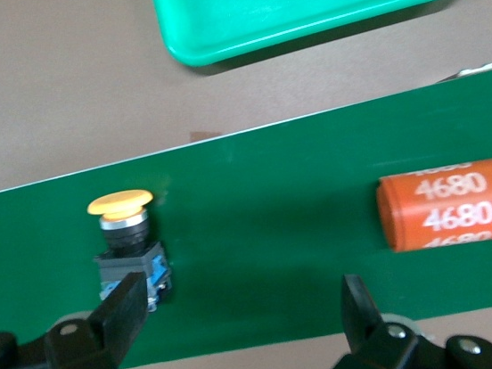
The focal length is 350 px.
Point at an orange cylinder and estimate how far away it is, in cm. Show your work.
Pixel: (464, 202)
Opposite edges: (459, 164), (470, 240)
Apparent size = √((470 − 459)² + (240 − 164)²) = 77 px
Actual size ≈ 4.4 cm
Distance from the camera = focal length × actual size ÷ apparent size = 350 × 4.4 ÷ 77 = 20.0 cm
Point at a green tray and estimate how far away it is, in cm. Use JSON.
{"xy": [250, 15], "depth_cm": 29.6}
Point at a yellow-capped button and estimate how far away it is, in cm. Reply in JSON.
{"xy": [126, 238], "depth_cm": 22.5}
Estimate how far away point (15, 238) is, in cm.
25.6
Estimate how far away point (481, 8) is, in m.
0.276
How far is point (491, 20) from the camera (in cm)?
27.6
